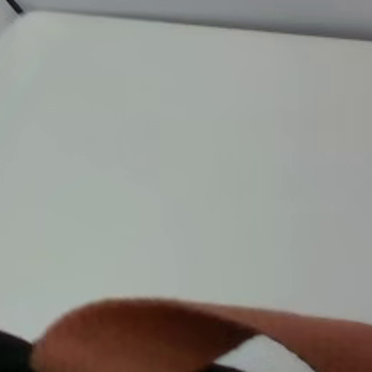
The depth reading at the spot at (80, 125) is 674 mm.
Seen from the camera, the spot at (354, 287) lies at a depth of 480 mm.
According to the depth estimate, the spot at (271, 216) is 536 mm from the camera.
